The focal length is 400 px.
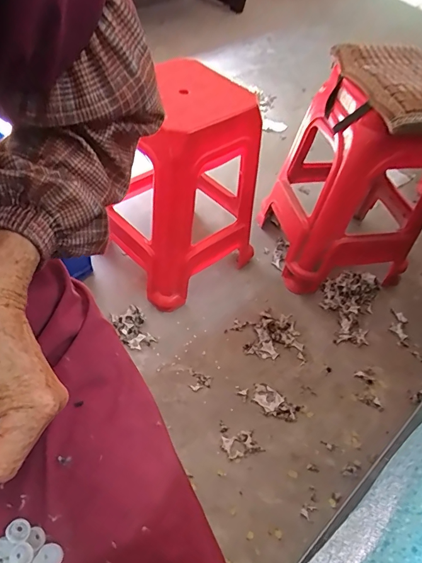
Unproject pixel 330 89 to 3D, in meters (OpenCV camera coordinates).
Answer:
(0.318, -0.509, 1.199)

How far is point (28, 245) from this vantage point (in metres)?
0.26

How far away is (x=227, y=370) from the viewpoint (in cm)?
105.1

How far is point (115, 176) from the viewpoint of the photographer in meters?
0.33

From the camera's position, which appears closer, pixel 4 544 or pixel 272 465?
pixel 4 544

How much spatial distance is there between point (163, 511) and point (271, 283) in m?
1.07

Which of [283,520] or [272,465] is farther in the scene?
[272,465]

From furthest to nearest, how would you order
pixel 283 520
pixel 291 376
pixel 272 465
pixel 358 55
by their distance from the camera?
pixel 358 55 → pixel 291 376 → pixel 272 465 → pixel 283 520

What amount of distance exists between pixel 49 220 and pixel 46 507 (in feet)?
0.68

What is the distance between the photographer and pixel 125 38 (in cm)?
28.2

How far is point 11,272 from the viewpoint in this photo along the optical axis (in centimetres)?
24.4

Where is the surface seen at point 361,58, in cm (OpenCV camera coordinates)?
(38.1, -55.8, 115.1)

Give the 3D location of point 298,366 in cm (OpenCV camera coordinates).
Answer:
(24.2, 24.3, 110.2)

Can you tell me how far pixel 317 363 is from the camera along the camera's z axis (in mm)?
1114

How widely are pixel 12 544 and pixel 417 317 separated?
4.215ft

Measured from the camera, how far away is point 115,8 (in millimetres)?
278

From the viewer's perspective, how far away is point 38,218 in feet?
0.87

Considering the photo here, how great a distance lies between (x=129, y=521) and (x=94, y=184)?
246 millimetres

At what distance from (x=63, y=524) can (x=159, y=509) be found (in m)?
0.07

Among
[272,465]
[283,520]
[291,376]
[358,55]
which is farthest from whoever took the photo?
[358,55]

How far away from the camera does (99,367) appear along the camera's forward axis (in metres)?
0.33

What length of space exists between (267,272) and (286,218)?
186 mm

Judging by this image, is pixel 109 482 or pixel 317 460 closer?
pixel 109 482
